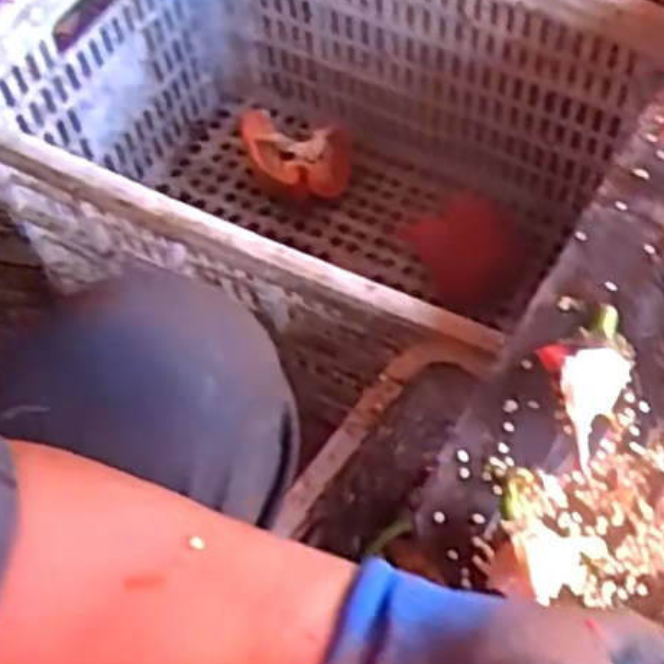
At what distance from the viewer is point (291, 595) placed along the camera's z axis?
13.75 inches

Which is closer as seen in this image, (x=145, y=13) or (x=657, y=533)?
(x=657, y=533)

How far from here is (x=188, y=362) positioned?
16.24 inches

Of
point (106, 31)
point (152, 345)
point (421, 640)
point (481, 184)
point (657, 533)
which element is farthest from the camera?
point (481, 184)

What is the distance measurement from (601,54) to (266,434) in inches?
19.90

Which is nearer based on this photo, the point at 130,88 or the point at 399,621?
the point at 399,621

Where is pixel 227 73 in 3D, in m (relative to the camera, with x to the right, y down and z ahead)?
(-0.111, -0.284, 1.060)

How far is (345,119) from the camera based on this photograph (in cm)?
102.9

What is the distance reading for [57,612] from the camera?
1.161 ft

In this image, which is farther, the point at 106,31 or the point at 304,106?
the point at 304,106

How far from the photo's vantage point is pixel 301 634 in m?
0.346

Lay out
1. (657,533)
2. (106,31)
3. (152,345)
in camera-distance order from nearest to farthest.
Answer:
1. (152,345)
2. (657,533)
3. (106,31)

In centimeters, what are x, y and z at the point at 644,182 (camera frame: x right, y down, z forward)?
(19.5, -9.3, 56.7)

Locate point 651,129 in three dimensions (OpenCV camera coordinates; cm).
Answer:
(20.4, -13.0, 58.1)

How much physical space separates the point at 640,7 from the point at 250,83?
460 millimetres

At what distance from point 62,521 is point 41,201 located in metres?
0.463

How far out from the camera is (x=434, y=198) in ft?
3.244

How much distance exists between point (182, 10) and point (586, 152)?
0.419 metres

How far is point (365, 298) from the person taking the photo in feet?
2.016

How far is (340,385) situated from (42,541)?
1.505ft

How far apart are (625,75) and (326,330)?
350 millimetres

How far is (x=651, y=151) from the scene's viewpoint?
0.578 meters

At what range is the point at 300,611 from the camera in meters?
0.347
